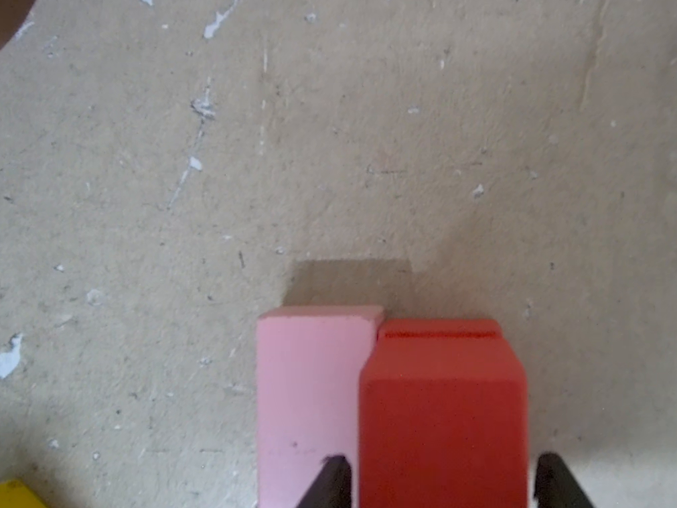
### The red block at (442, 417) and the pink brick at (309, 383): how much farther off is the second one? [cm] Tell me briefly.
Just about 3.8 centimeters.

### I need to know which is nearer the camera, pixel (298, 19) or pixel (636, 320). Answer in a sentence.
Pixel (636, 320) is in front.

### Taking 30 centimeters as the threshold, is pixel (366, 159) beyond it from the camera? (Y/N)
N

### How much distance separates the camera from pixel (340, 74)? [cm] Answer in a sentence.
It's roughly 12.5 centimeters from the lens.

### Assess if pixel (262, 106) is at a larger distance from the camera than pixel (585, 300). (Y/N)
Y

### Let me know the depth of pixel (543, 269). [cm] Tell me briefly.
Depth: 11.3 centimeters.

